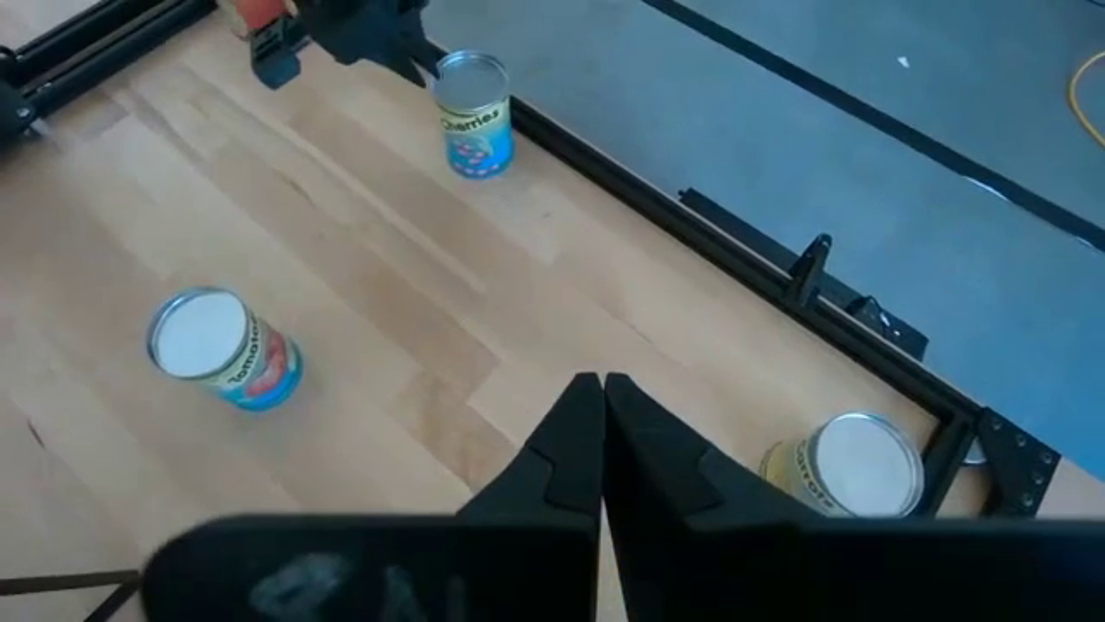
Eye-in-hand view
The true width of the can @ x=216, y=346 is 2.4 inches.
Lengthwise, the can @ x=216, y=346 comes in at around 4.5 inches.
